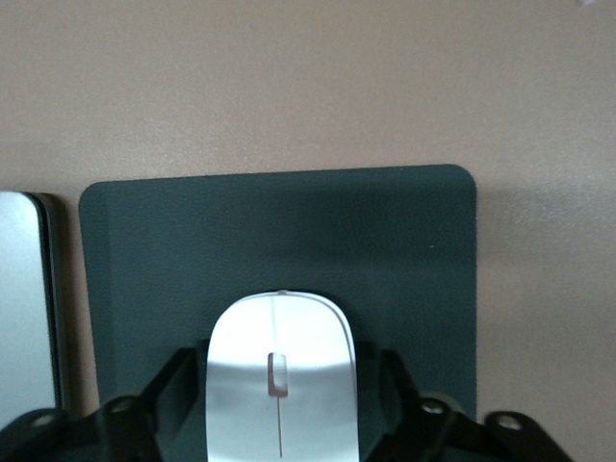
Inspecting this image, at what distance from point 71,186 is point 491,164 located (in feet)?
0.553

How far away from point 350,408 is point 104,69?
0.528 feet

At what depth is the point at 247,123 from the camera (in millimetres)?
147

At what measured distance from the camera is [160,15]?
5.65 inches

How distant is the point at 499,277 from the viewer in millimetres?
151

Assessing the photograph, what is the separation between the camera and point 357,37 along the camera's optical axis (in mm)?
143

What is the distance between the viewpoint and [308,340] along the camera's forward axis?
0.449 feet

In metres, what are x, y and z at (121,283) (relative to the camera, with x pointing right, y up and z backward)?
(-0.078, -0.020, -0.152)

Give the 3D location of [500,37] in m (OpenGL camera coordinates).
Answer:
(0.073, 0.076, -0.143)

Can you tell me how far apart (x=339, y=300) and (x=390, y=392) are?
0.039 meters

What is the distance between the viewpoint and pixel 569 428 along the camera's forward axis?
0.155 meters

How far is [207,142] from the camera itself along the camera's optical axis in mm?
147

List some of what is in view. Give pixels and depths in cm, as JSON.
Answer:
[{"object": "mouse", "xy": [281, 370], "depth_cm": 13.6}]

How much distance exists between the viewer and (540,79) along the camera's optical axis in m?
0.144

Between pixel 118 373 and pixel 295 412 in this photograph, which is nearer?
pixel 295 412
